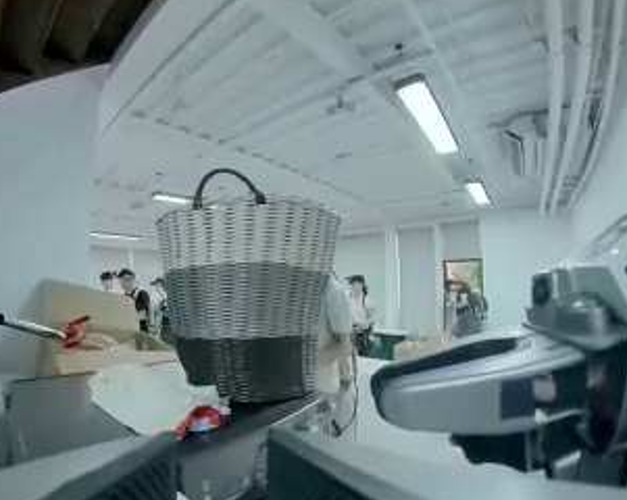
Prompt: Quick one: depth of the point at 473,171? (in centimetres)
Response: 422.8 centimetres

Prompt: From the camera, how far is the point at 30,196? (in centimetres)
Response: 120.3 centimetres

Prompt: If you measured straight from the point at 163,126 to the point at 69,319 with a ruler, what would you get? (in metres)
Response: 2.117 metres

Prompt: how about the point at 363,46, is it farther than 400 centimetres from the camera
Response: no

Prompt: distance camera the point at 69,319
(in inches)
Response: 48.6 inches

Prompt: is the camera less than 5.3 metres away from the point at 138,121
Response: yes

